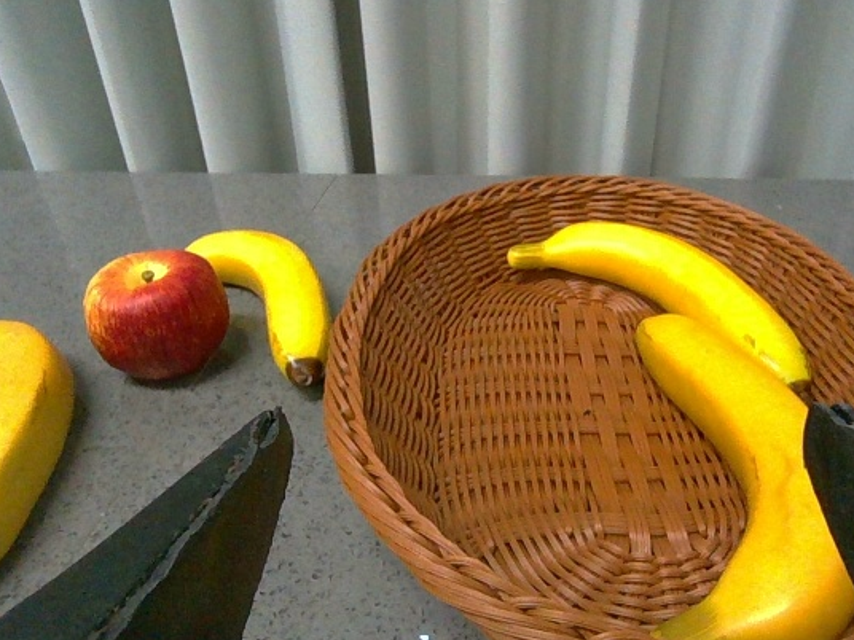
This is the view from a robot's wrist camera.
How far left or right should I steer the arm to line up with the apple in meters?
Left 0.176 m
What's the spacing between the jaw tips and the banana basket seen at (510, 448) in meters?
0.202 m
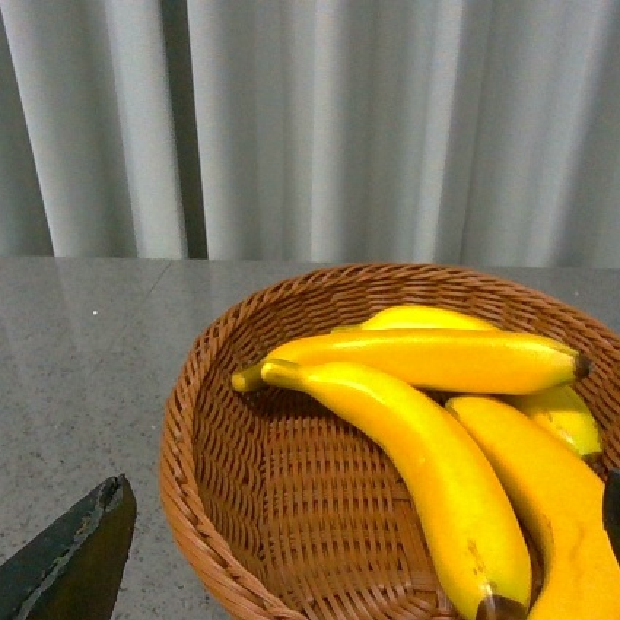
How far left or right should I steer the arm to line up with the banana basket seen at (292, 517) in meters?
Left 0.014 m
